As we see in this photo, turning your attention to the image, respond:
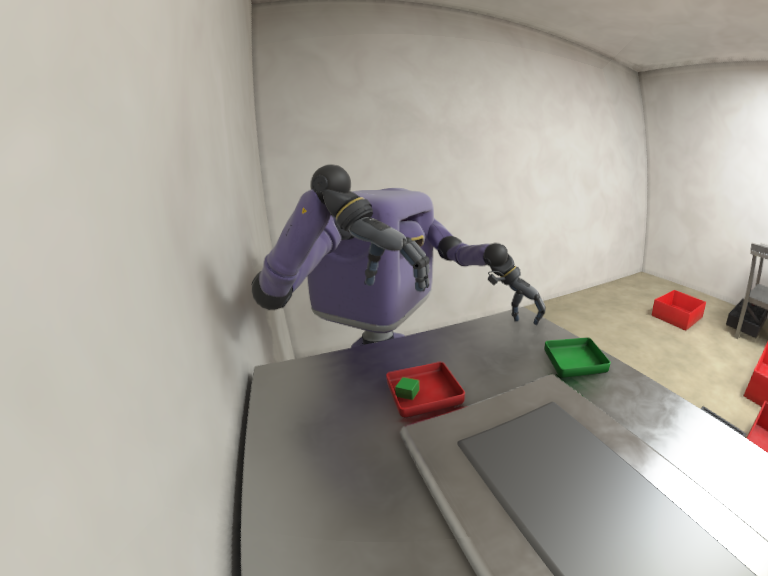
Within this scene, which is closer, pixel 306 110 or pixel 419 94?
pixel 306 110

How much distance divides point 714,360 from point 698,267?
6.582ft

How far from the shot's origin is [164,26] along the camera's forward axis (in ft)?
1.049

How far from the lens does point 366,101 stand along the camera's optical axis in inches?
85.56

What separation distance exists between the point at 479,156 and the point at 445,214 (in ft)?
2.005

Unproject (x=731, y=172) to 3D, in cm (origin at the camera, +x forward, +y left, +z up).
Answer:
(201.5, -407.0, 135.3)

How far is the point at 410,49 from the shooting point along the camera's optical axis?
83.52 inches

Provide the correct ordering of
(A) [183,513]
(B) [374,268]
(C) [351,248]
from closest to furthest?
(A) [183,513], (B) [374,268], (C) [351,248]

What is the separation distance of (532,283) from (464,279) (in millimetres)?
851

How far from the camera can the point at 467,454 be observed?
434 mm

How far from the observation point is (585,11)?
1741mm

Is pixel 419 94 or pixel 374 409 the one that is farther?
pixel 419 94

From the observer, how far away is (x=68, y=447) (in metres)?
0.125

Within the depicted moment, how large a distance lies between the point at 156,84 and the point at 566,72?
376.3 cm

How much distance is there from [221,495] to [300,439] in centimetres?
18.6

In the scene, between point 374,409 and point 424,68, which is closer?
point 374,409

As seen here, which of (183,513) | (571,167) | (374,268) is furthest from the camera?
(571,167)

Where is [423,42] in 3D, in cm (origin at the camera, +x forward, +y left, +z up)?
(212.6, -32.6, 202.9)

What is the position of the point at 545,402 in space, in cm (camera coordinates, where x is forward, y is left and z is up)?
(51.7, -29.6, -21.0)

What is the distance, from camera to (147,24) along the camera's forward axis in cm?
26.1

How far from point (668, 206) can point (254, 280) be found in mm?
4906

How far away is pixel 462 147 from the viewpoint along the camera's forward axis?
2488mm

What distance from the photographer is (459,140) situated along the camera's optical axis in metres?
2.463
